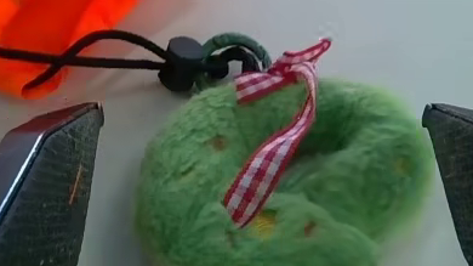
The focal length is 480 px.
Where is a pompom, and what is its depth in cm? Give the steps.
Location: (283, 198)
Opposite edges: (136, 195), (429, 183)
Size in pixels = √((429 - 136)² + (195 - 183)²) = 293 px
True size ≈ 6.4 cm
Depth = focal length × true size / size in pixels = 480 × 6.4 / 293 = 10.5 cm
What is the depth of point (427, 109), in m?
0.112
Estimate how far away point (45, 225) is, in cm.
7.1
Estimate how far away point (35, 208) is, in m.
0.069
